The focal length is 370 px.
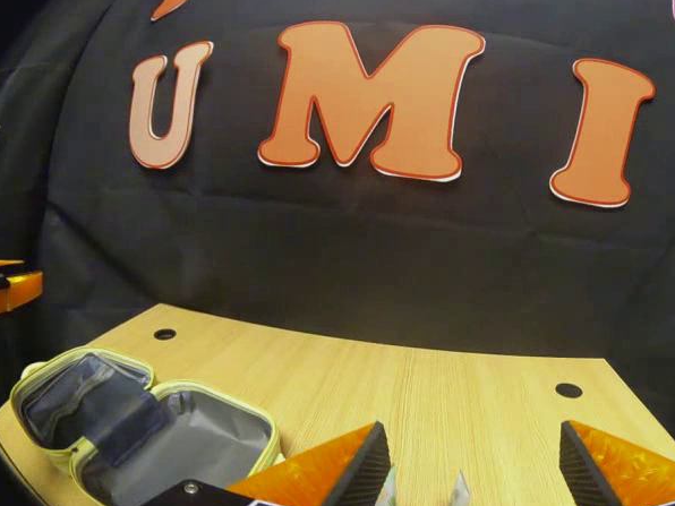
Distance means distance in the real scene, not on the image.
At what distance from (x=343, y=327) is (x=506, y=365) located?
328 millimetres

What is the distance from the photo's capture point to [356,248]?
0.640 metres

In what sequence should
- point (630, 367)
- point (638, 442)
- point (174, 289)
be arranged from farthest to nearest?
point (174, 289) > point (630, 367) > point (638, 442)

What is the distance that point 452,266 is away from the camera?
1.966 ft

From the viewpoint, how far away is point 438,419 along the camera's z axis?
1.557 ft

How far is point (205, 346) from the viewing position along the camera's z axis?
68.4cm

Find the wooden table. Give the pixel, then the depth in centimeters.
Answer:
(467, 384), 55.5 centimeters

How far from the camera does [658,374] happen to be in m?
0.527

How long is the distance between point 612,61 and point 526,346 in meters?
0.631

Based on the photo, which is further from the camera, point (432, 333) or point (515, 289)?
point (432, 333)

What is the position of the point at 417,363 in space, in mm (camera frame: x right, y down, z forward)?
(137, 230, 627)

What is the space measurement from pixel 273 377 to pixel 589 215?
0.624 m

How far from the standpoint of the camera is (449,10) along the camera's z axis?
45.4 centimetres

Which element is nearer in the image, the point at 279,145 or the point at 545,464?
the point at 545,464

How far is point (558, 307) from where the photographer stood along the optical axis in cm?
56.6

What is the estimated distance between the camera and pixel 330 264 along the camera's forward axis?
0.667 meters

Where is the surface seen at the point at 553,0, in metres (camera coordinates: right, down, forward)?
(0.292, -0.495, 0.388)

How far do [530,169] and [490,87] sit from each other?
164 millimetres
